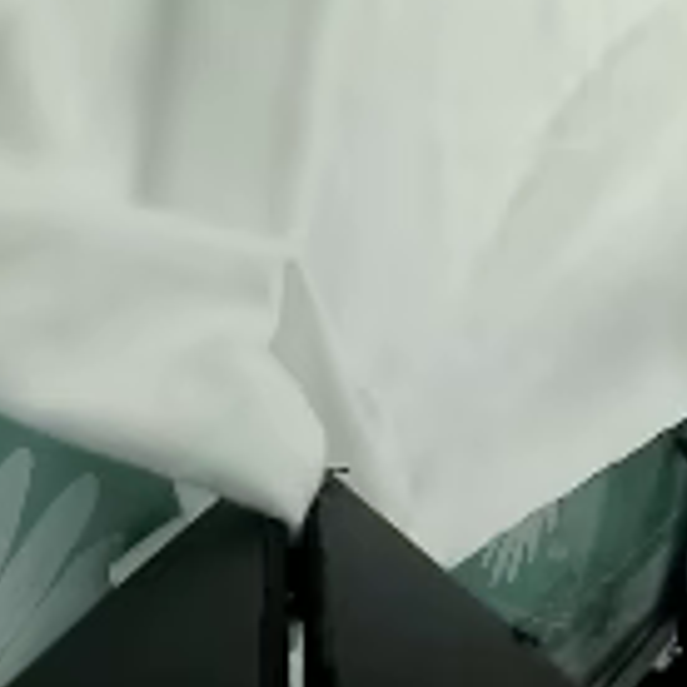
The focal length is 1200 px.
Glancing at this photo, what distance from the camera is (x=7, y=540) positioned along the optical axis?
0.22 meters

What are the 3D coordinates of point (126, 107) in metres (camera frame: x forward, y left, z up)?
(0.215, 0.039, 0.043)

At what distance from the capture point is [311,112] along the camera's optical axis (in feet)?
0.86

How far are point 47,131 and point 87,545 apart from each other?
8.6cm

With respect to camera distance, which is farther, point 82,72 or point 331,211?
point 331,211

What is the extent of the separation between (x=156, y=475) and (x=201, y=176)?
0.06 m

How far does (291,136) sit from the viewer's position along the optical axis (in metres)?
0.26

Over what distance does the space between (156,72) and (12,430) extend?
7.1cm

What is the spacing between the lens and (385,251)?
1.035 ft

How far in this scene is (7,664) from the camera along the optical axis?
0.23 metres

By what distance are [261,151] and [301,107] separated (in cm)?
1.5

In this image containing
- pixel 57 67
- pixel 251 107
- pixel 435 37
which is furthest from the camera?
pixel 435 37

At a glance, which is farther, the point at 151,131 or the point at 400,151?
the point at 400,151

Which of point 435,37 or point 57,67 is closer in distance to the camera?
point 57,67

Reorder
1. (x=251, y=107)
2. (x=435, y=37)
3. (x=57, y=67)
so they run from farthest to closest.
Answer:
(x=435, y=37) > (x=251, y=107) > (x=57, y=67)

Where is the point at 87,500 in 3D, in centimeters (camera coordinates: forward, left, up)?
(23.6, 5.1, -3.1)

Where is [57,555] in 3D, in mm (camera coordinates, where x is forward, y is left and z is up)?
(232, 56, -41)

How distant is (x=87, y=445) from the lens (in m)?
0.23

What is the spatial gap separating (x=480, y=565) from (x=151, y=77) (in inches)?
11.19

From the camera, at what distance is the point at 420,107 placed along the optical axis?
310mm

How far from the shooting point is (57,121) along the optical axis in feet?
0.66

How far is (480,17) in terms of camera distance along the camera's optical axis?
0.32m

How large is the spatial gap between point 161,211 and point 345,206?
0.07 m
